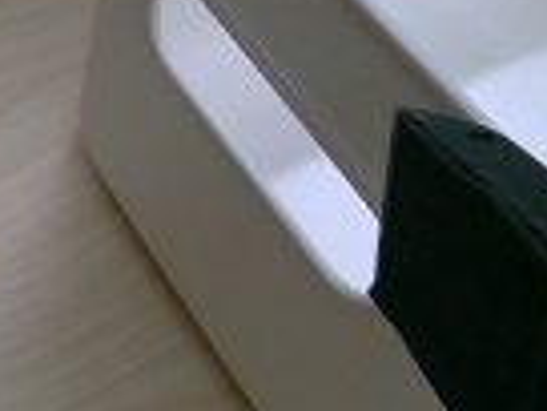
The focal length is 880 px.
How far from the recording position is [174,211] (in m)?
0.242

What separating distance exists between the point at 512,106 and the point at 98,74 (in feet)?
0.603

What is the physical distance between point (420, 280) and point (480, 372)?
13 millimetres

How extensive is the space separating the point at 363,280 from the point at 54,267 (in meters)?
0.101

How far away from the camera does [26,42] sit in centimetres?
31.1

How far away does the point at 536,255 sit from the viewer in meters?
0.078

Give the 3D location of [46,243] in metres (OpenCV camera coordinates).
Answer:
(-0.072, 0.012, 0.272)

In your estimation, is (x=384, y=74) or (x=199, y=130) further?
(x=199, y=130)

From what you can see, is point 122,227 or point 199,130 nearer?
point 199,130

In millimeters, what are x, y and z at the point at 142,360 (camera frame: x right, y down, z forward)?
(-40, 46, 263)

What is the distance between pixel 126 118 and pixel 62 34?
9.2 centimetres

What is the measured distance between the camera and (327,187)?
0.315 meters

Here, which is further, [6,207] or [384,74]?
[6,207]

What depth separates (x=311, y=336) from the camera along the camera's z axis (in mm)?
212

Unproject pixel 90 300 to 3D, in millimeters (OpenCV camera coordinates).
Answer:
(-57, 29, 267)

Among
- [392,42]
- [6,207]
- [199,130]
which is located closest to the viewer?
[392,42]

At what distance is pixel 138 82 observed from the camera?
0.230m

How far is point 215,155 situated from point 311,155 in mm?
111

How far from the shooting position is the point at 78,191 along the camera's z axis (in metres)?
0.286

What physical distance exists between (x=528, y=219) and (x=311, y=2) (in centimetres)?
9.1

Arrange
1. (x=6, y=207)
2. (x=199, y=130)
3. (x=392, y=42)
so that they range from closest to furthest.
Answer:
(x=392, y=42)
(x=199, y=130)
(x=6, y=207)

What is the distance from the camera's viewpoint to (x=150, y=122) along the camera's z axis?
232 mm

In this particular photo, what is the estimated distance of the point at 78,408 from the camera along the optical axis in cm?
24.9
